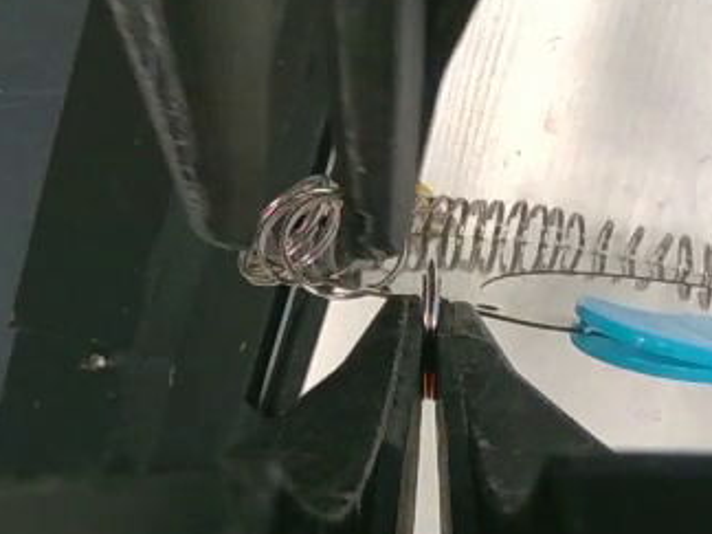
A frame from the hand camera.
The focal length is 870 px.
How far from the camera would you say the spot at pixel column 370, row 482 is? 7.5 centimeters, roughly.
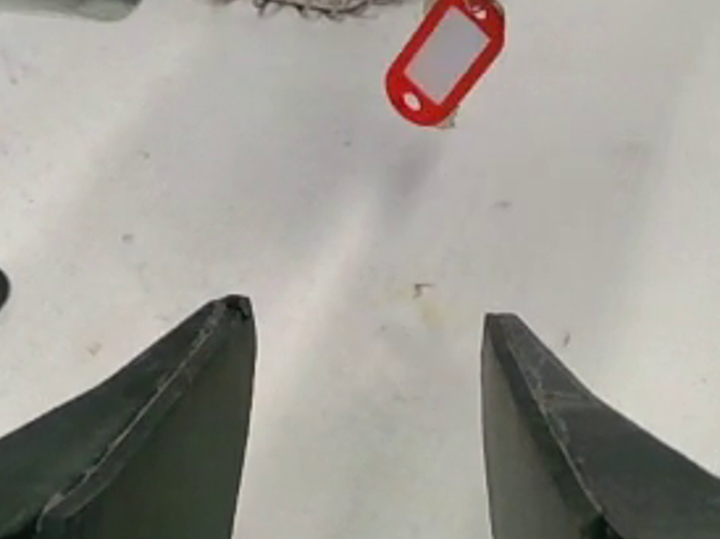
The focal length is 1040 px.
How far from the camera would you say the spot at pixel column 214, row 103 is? 39.4 centimeters, roughly.
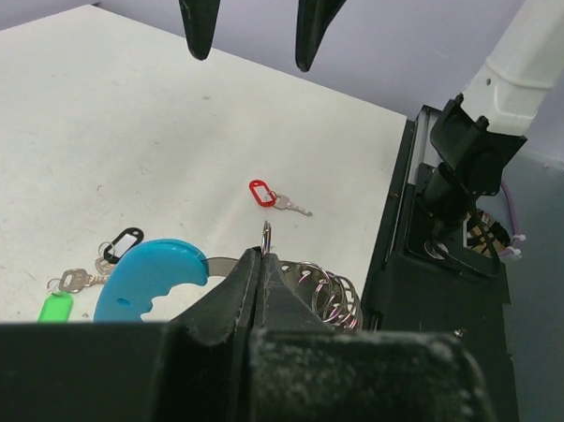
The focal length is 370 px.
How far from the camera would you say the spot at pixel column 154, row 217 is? 40.0 centimeters, roughly.
